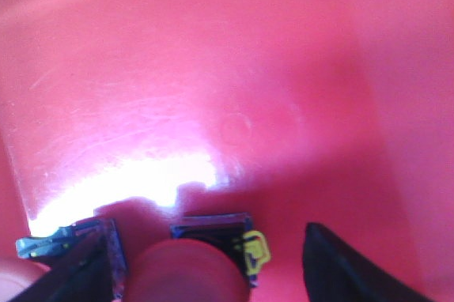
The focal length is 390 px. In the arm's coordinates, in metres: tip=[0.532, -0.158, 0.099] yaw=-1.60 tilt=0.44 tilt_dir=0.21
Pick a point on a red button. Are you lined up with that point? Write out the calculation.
Red button: pixel (184, 294)
Spot straight below the gripper: (212, 258)
Offset right in the picture ~ -0.008 m
Offset up in the picture ~ -0.008 m
Picture right, in the arm's axes = (cos(yaw), sin(yaw)) = (cos(-1.60), sin(-1.60)) = (-0.029, -1.000)
Picture up, in the arm's axes = (-sin(yaw), cos(yaw)) = (1.000, -0.029)
Move = offset right * picture right + offset up * picture up = -0.008 * (-0.029, -1.000) + (-0.008) * (1.000, -0.029) = (-0.008, 0.008) m
Target = tip + move = (0.532, -0.158) + (-0.008, 0.008) = (0.524, -0.150) m
Length of the move = sqrt((-0.008)**2 + 0.008**2) = 0.011 m
Lined up (within 0.02 m)? 0.011 < 0.02, so yes
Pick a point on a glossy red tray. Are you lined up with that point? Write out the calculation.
Glossy red tray: pixel (190, 91)
Spot straight below the gripper: (212, 258)
Offset right in the picture ~ -0.016 m
Offset up in the picture ~ 0.067 m
Picture right, in the arm's axes = (cos(yaw), sin(yaw)) = (cos(-1.60), sin(-1.60)) = (-0.029, -1.000)
Picture up, in the arm's axes = (-sin(yaw), cos(yaw)) = (1.000, -0.029)
Move = offset right * picture right + offset up * picture up = -0.016 * (-0.029, -1.000) + 0.067 * (1.000, -0.029) = (0.067, 0.014) m
Target = tip + move = (0.532, -0.158) + (0.067, 0.014) = (0.599, -0.144) m
Length of the move = sqrt(0.067**2 + 0.014**2) = 0.068 m
Lined up (within 0.02 m)? 0.068 >= 0.02, so no
